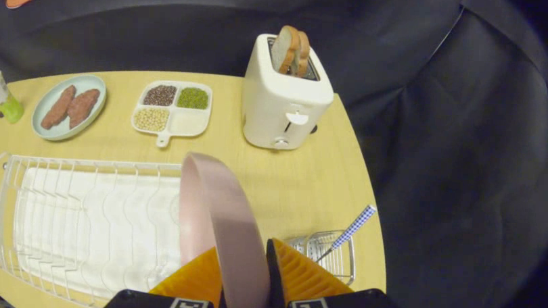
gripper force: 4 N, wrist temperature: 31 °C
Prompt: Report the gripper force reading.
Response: The gripper force is 4 N.

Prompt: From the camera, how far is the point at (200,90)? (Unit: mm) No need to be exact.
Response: 483 mm

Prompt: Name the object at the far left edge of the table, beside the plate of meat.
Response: A small green bottle

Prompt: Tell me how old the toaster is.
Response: I can't tell the toaster's age from a photo.

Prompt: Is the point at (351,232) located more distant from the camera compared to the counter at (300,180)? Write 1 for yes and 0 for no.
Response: 0

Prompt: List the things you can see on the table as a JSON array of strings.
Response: ["toaster", "bread slices", "plate of meat", "divided tray", "dish rack", "pink plate", "wire basket", "utensil with a blue and white handle", "green bottle"]

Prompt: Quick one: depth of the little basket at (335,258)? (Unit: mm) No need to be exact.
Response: 357 mm

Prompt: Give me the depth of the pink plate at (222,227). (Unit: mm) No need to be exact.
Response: 100 mm

